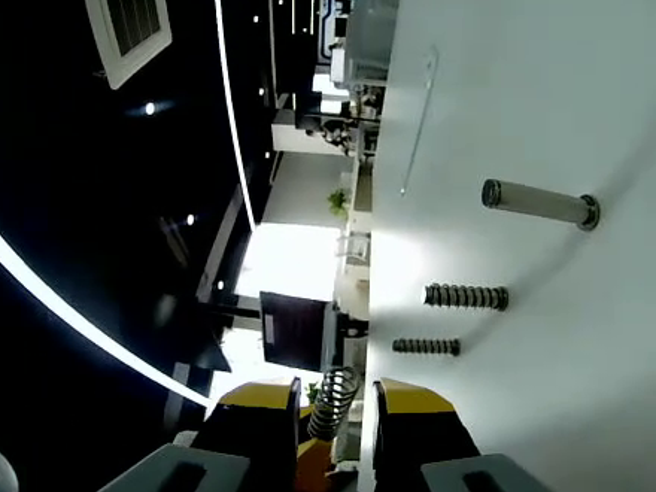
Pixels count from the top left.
**Question:** Compute the norm of the vector from the surface at [328, 328] to the surface at [571, 345].
**Answer:** approx. 0.963 metres

**Question:** Compute the norm of the vector from the surface at [325, 269] to the surface at [443, 363].
**Answer:** approx. 4.728 metres

**Question:** Compute the norm of the vector from the surface at [494, 303] to the surface at [279, 155].
**Answer:** approx. 5.883 metres

**Question:** Please report the distance between the lens and the surface at [443, 363].
**Answer:** approx. 0.282 metres

**Question:** Taking the surface at [206, 458] as the reference, how far behind it is the surface at [279, 155] in depth?
**Answer:** approx. 5.655 metres

**Question:** Where along the depth axis is the surface at [494, 303], counting from the camera?
**Answer:** approx. 0.183 metres

**Question:** For this photo, is the surface at [328, 328] or the surface at [325, 269] closer to the camera?
**Answer:** the surface at [328, 328]

